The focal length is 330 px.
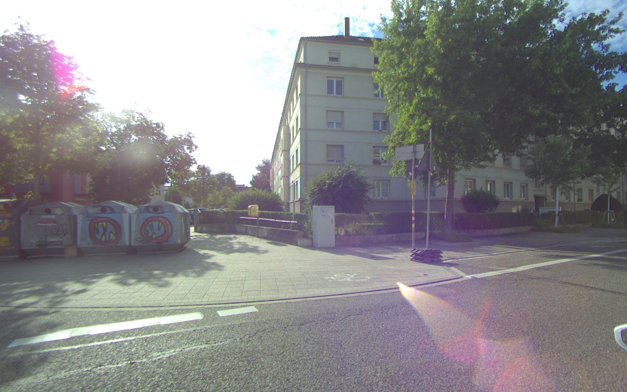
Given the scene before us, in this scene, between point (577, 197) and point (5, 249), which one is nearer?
point (5, 249)

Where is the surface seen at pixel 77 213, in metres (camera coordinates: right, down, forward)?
(-7.18, 0.52, 9.95)

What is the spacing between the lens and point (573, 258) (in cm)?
855

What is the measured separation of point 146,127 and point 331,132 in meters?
15.7

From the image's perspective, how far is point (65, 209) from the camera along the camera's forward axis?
9.95 metres

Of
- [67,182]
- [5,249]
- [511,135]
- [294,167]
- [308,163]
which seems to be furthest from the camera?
[67,182]

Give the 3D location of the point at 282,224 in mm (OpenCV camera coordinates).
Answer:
(-1255, 1101, 13257)

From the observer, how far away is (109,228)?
9947 millimetres

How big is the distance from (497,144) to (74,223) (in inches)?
605

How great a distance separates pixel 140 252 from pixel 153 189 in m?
14.2

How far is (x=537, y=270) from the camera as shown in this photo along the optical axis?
23.3 ft

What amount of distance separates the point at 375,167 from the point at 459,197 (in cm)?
884

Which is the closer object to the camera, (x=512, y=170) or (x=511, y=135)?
(x=511, y=135)

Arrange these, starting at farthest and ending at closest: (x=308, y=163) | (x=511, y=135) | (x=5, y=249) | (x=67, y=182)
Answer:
(x=67, y=182) > (x=308, y=163) > (x=511, y=135) > (x=5, y=249)

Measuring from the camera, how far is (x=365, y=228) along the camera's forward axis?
1386 centimetres

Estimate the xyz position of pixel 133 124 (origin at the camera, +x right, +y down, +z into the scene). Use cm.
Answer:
(-1062, -406, 1927)

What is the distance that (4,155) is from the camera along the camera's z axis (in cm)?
1974

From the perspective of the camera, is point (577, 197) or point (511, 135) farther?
point (577, 197)

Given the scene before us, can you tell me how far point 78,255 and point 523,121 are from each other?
14946 mm

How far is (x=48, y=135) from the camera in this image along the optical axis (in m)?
12.1

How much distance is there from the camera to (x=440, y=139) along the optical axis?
482 inches

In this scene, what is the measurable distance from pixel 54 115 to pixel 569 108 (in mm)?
17885

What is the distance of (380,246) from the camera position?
1174 centimetres
